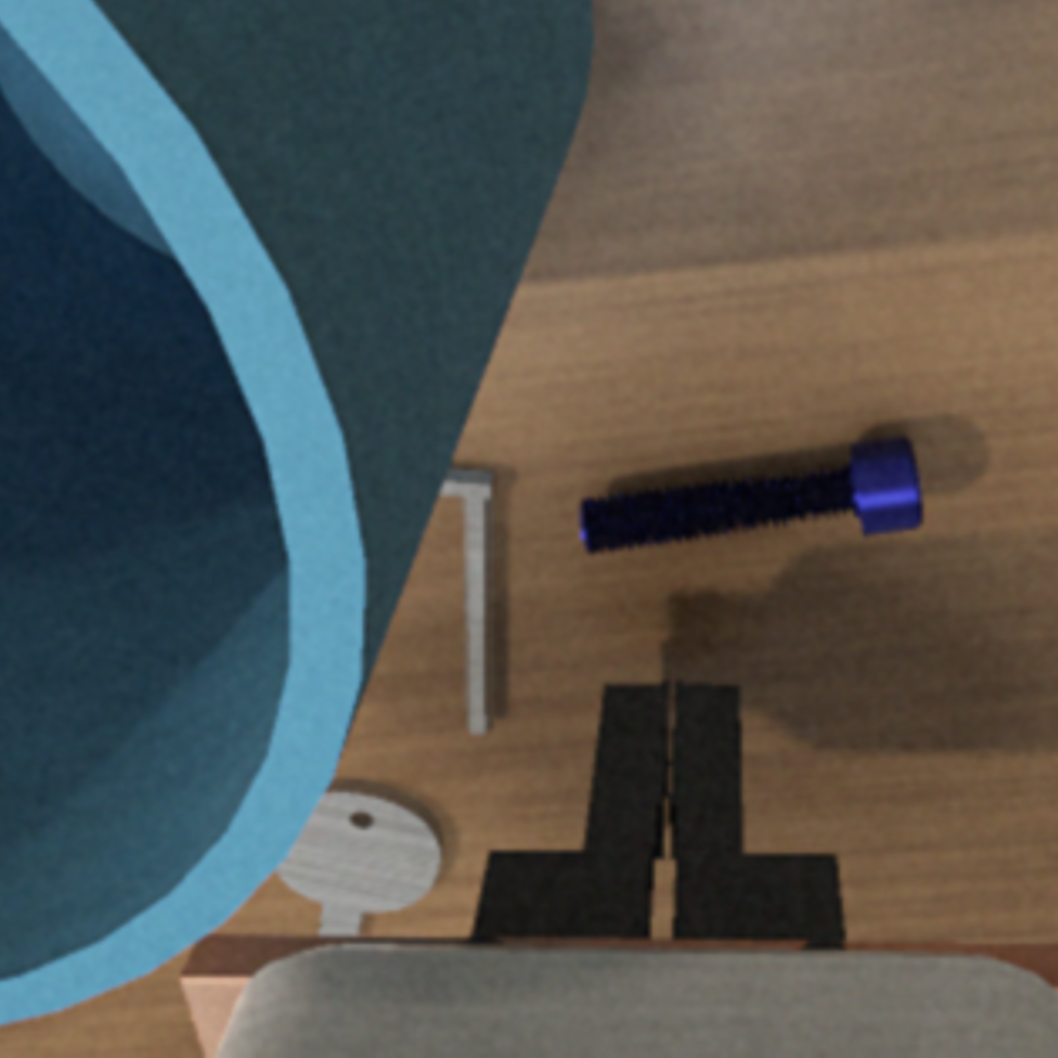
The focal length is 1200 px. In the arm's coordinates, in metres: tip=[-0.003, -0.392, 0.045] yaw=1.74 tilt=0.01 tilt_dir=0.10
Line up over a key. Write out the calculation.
Key: pixel (364, 854)
Going straight down, the gripper lands at: (674, 671)
Offset right in the image ~ -0.051 m
Offset up in the image ~ -0.036 m
Image right, in the arm's axes = (cos(yaw), sin(yaw)) = (cos(1.74), sin(1.74)) = (-0.168, 0.986)
Image up, in the arm's axes = (-sin(yaw), cos(yaw)) = (-0.986, -0.168)
Move = offset right * image right + offset up * image up = -0.051 * (-0.168, 0.986) + (-0.036) * (-0.986, -0.168) = (0.044, -0.044) m
Goal = tip + move = (-0.003, -0.392) + (0.044, -0.044) = (0.041, -0.436) m
Length of the move = sqrt(0.044**2 + (-0.044)**2) = 0.062 m
Lined up before the move (within 0.02 m)? 0.062 >= 0.02, so no
